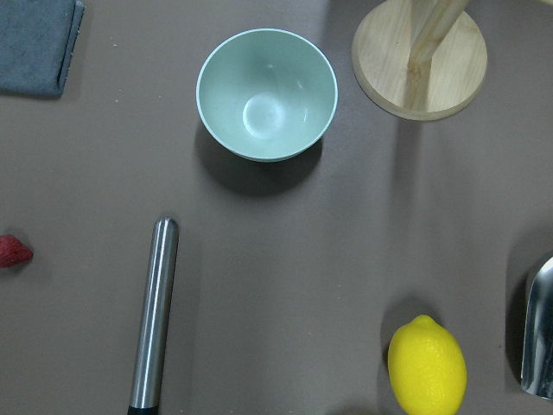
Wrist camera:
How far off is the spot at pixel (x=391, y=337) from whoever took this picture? about 15.3 inches
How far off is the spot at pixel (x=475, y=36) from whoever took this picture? about 17.4 inches
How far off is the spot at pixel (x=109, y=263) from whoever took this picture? about 15.7 inches
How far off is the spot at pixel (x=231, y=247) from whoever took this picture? about 15.9 inches
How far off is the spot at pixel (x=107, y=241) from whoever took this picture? about 15.9 inches
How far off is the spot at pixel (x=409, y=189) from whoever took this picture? about 16.5 inches
